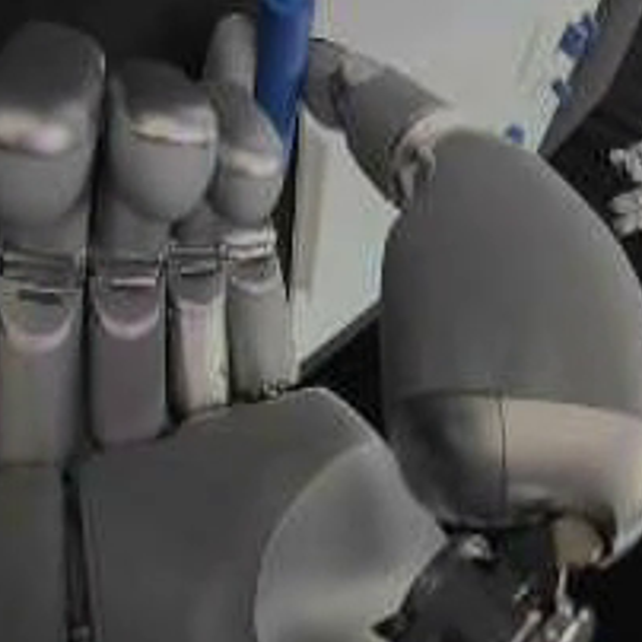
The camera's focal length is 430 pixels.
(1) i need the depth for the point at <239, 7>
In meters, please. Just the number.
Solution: 0.117
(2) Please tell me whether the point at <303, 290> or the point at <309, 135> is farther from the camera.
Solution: point at <303, 290>
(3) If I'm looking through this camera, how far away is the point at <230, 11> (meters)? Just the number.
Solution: 0.116
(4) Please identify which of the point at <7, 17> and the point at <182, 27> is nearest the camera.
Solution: point at <7, 17>
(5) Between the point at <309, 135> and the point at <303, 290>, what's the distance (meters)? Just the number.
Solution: 0.112
